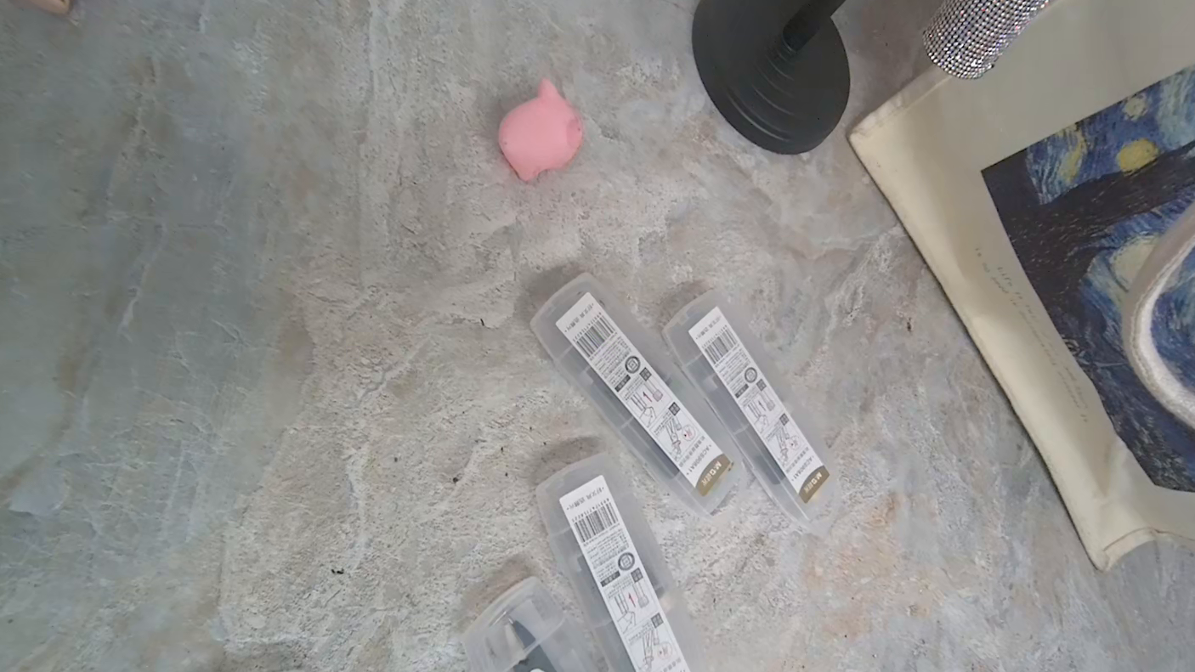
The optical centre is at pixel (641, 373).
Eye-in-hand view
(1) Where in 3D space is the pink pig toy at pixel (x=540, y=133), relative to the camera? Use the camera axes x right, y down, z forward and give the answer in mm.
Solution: (-40, -123, 275)
